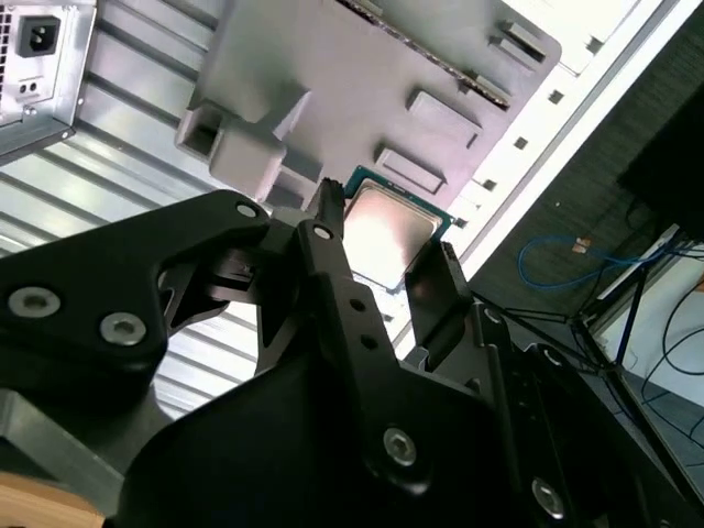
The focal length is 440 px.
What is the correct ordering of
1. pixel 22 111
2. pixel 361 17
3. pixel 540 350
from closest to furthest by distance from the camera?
pixel 540 350 < pixel 361 17 < pixel 22 111

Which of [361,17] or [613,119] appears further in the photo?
[613,119]

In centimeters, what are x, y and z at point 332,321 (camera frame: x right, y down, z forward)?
(-0.3, 1.1, 8.1)

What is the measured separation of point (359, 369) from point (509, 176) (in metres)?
0.320

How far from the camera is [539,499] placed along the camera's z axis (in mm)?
65

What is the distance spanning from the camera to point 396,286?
159 millimetres

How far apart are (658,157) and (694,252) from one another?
0.275 meters

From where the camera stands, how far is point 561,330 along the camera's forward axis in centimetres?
135.9

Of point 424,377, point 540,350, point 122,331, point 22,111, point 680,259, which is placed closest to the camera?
point 122,331

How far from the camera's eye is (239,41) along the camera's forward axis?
305 millimetres

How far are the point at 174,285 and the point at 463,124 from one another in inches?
10.91

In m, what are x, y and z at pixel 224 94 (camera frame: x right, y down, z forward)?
(-0.094, -0.125, 0.323)

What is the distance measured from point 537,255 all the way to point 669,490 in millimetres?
1368

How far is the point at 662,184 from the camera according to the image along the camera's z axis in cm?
112.2

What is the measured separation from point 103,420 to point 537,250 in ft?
4.656

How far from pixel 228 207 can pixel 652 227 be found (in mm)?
1483

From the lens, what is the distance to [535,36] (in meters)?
0.277

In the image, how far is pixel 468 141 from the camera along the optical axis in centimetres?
32.4

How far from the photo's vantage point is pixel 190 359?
46.9cm

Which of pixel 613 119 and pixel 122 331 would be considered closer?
pixel 122 331

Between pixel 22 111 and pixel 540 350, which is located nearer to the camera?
pixel 540 350

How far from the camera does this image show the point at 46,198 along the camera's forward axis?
14.99 inches

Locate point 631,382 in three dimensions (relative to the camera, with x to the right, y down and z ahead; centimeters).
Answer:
(94.0, 40.5, 144.2)
